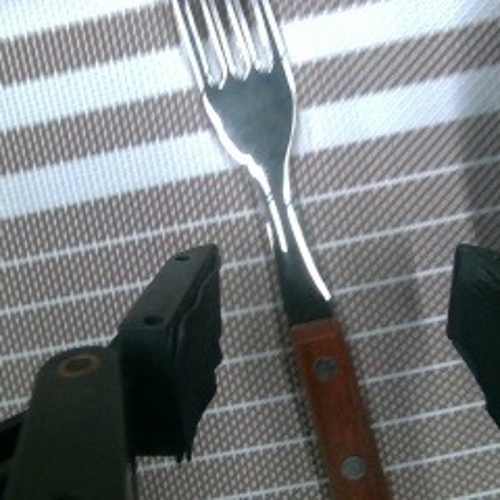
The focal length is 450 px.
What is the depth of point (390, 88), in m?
0.118
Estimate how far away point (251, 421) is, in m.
0.129
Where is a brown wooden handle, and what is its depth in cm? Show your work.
Pixel: (348, 451)
Endpoints: (314, 419), (362, 405)
Apparent size = √((362 - 314)² + (419 - 405)²) = 50 px
True size ≈ 1.3 cm
Distance from the camera = focal length × true size / apparent size = 450 × 1.3 / 50 = 11.7 cm
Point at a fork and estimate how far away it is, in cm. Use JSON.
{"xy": [236, 51], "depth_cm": 11.8}
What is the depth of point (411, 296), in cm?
12.3
